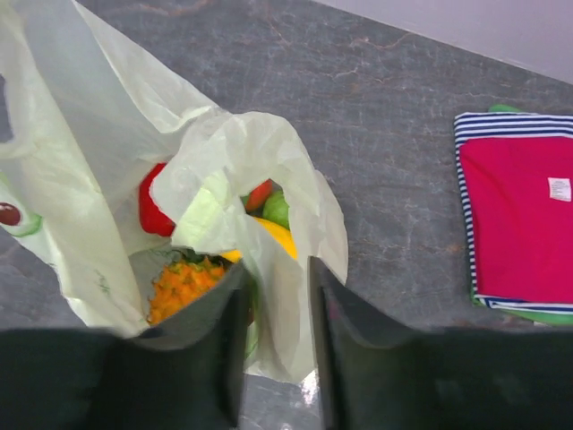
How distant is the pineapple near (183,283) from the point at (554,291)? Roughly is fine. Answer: 445 mm.
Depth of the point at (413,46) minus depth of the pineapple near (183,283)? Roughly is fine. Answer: 200 mm.
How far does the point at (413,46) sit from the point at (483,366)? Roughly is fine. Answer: 642 mm.
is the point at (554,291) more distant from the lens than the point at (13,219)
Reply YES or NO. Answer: YES.
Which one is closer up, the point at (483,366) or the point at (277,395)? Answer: The point at (483,366).
